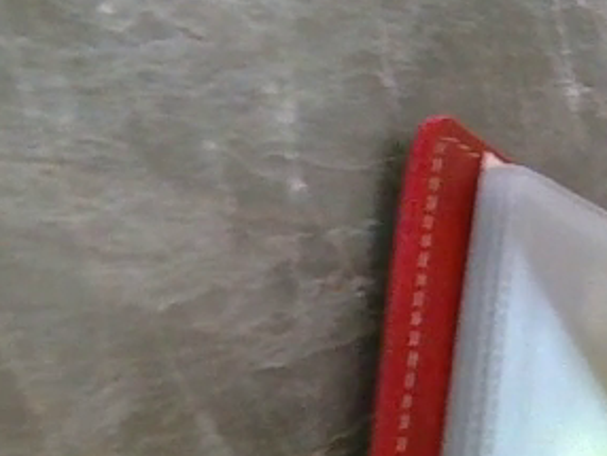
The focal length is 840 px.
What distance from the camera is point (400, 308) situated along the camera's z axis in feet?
0.389

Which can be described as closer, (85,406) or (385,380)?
(85,406)

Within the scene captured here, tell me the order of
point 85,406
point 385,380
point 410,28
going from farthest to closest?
1. point 410,28
2. point 385,380
3. point 85,406

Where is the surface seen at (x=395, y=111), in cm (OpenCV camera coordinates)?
(1.5, -1.8, 13.3)

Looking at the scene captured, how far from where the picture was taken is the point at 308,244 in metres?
0.118

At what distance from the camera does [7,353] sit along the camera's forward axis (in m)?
0.090

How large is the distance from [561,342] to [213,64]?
0.221ft

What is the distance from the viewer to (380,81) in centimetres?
13.1

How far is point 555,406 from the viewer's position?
12.5cm

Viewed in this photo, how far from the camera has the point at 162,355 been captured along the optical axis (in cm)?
10.1

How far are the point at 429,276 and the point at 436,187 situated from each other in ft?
0.044

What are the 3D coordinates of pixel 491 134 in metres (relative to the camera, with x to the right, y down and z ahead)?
(0.033, -0.016, 0.146)

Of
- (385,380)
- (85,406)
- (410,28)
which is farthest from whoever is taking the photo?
(410,28)

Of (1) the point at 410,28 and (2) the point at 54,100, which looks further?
(1) the point at 410,28

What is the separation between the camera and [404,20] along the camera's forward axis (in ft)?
0.450

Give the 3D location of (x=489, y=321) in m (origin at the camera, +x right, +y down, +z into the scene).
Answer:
(0.027, 0.014, 0.120)

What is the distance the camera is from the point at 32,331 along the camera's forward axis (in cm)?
9.2

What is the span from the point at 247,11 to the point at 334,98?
18mm

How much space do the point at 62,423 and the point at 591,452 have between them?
0.082m

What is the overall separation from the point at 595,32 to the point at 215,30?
0.094 meters

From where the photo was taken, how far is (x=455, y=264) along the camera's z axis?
124mm

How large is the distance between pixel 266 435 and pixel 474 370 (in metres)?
0.032
